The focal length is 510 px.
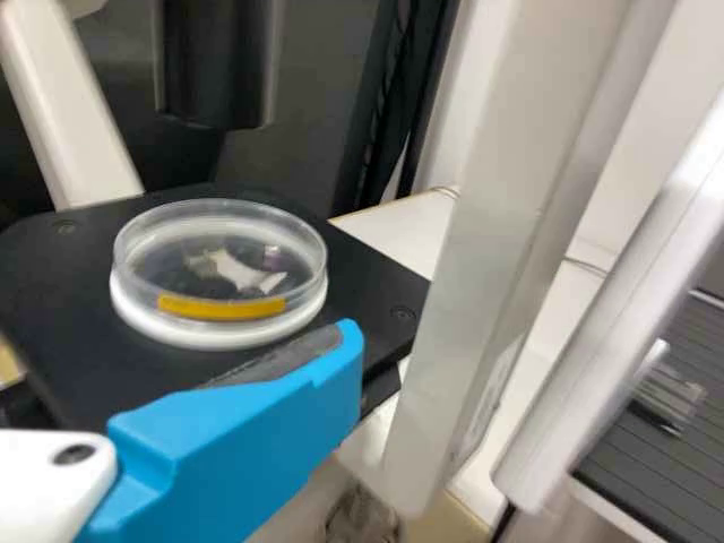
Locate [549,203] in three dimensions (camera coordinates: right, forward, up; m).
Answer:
(0.040, 0.110, 0.015)

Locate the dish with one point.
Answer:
[221,260]

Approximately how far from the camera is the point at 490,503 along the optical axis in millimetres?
367

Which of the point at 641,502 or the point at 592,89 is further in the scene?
the point at 641,502

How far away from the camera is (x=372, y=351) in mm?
207

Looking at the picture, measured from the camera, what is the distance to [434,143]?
93.4 centimetres

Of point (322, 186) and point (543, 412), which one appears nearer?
point (543, 412)

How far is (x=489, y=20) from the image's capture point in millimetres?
802

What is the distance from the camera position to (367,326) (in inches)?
8.67

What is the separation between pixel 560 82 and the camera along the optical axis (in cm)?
10.0

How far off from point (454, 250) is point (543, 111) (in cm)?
3.9

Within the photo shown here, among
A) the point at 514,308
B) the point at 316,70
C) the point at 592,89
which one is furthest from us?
the point at 316,70

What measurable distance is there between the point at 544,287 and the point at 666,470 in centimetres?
12.0

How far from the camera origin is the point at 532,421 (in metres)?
0.17

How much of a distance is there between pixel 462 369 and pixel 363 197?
923 mm

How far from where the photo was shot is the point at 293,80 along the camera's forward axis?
31.01 inches

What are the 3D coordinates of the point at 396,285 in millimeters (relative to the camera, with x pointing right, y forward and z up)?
(17, 253, -7)

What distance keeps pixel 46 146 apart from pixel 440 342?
10.01 inches
